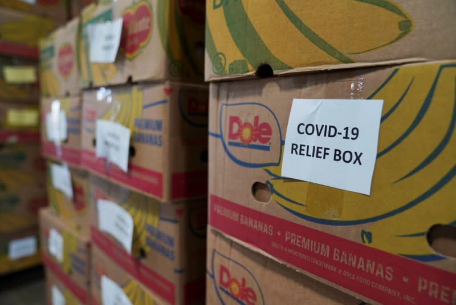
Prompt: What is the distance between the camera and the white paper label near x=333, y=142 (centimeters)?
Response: 57.6

